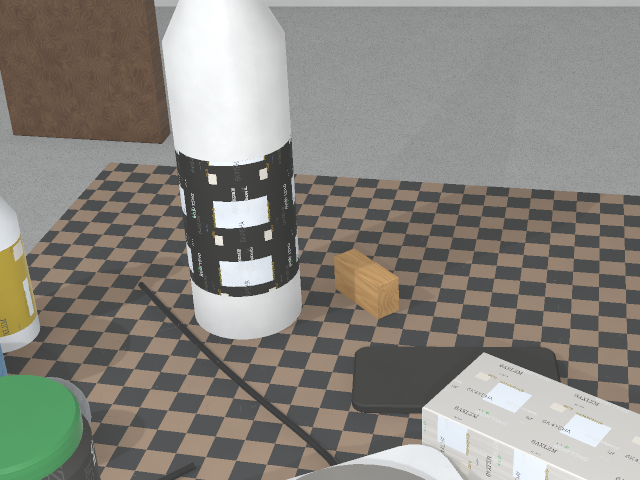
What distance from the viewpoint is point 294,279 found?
2.804ft

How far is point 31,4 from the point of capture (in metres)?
2.97

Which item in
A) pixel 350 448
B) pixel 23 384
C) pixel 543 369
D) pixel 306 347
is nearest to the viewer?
pixel 23 384

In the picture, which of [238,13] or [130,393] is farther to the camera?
[130,393]

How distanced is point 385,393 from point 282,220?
6.00 inches

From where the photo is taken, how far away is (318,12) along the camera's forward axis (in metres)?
4.08

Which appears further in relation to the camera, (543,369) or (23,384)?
(543,369)

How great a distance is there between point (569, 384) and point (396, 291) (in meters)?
0.16

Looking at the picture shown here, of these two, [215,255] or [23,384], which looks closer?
[23,384]

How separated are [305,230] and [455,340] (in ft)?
0.71

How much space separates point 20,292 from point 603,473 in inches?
18.43

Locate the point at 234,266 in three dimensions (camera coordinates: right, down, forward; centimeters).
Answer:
(-6.5, 2.0, 81.8)

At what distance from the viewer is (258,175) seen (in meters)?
0.79

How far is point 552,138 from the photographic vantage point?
3.02 m

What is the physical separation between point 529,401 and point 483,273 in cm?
28.3

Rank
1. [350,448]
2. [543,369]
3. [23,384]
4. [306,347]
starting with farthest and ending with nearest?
[306,347] > [543,369] > [350,448] > [23,384]

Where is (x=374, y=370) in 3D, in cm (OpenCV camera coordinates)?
(4.0, 9.6, 79.5)

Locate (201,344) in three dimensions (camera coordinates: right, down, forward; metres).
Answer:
(-0.092, 0.081, 0.838)

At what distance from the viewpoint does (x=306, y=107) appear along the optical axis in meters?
3.29

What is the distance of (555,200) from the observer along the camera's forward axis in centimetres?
102.7

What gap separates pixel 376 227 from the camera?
3.272 feet

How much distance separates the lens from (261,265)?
82.1cm

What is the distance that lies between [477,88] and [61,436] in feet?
9.62
